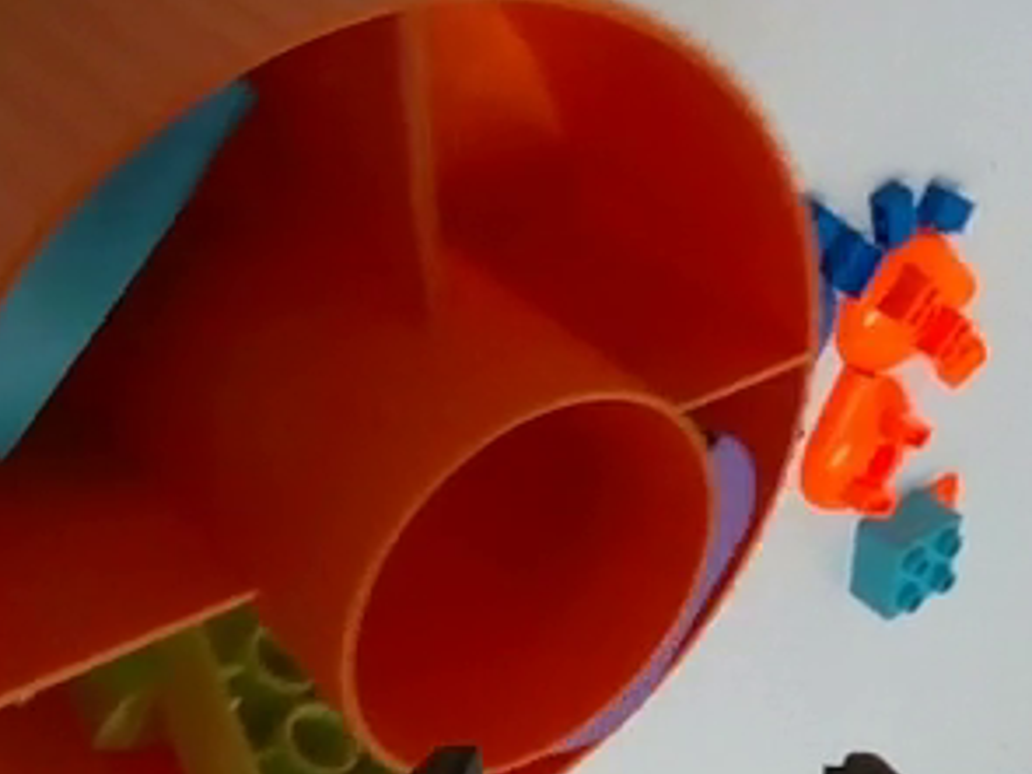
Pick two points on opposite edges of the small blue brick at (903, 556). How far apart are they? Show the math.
Real span ≈ 4.3 cm
Edges: (850, 588), (959, 525)
Span in pixels = √((959 − 850)² + (588 − 525)²) = 126 px
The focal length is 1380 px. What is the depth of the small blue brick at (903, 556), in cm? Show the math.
Distance = focal length × real span ÷ span in pixels = 1380 × 4.3 ÷ 126 = 47.1 cm
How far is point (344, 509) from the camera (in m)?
0.170
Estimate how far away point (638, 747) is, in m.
0.451
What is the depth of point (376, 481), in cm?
16.8
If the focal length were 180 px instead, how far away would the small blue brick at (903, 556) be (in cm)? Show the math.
Distance = focal length × real span ÷ span in pixels = 180 × 4.3 ÷ 126 = 6.1 cm
